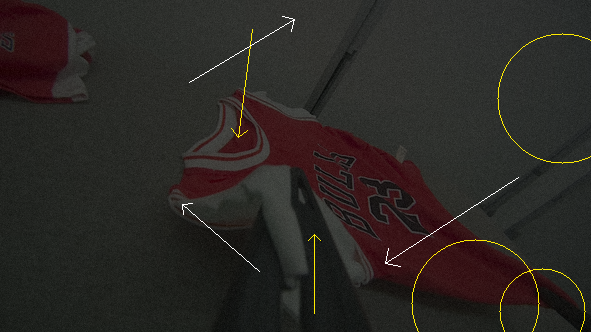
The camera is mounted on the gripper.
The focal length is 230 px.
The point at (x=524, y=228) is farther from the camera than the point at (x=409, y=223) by 81 centimeters.
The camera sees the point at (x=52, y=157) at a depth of 16 centimeters.
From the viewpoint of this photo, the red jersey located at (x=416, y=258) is 26 centimeters away.
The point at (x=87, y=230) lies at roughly 14 centimeters from the camera.
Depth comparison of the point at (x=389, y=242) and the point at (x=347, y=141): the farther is the point at (x=347, y=141).
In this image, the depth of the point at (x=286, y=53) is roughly 66 centimeters.
